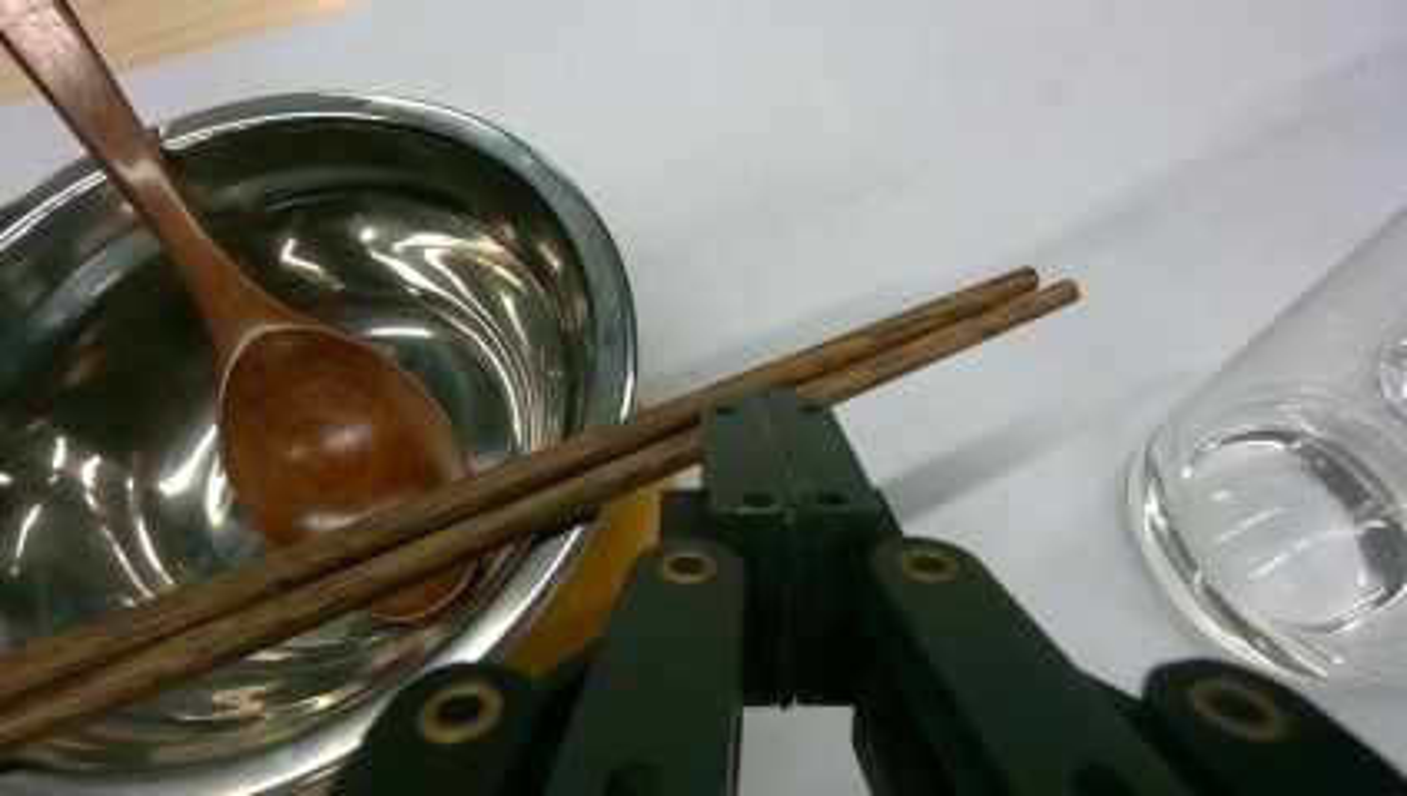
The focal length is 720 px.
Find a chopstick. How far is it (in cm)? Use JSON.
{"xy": [177, 638], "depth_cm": 9.1}
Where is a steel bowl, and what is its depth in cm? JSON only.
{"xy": [389, 210], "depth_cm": 16.1}
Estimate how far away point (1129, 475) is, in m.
0.16
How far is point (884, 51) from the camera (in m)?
0.23
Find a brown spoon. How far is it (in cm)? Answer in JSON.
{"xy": [340, 442], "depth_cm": 14.1}
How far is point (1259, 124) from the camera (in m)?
0.21
